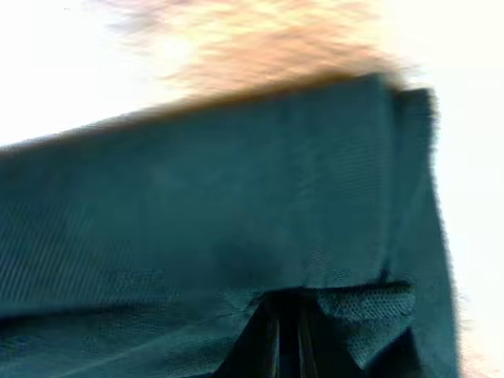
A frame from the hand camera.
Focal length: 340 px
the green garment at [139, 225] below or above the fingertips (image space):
above
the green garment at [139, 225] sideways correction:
left: 1.6 in
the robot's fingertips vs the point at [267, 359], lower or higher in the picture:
higher
